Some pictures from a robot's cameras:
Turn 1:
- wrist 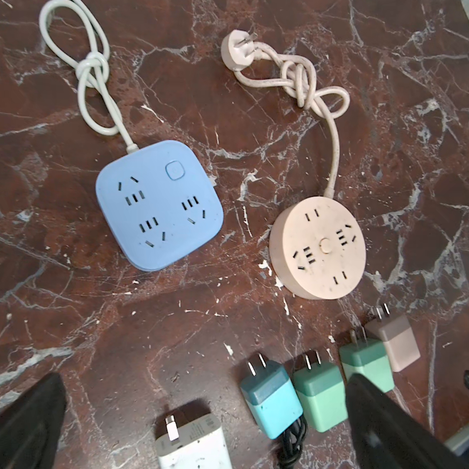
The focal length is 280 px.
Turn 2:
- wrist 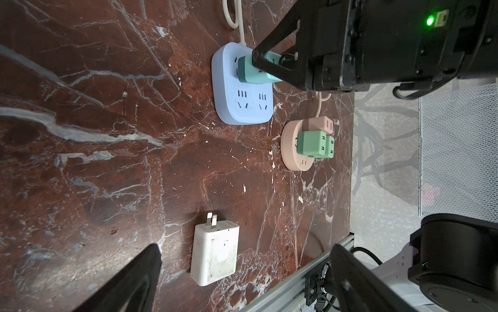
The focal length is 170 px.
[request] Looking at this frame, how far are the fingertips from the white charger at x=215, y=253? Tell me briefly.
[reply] Close to 13.3 cm.
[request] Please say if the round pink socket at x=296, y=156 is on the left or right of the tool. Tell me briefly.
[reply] Confirmed: right.
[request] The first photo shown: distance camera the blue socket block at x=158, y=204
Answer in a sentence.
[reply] It's 24.8 cm away.
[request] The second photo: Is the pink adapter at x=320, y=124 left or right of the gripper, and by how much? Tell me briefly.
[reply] Probably 14.1 cm right.
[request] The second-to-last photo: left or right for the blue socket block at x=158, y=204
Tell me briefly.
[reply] Left, as far as I can tell.
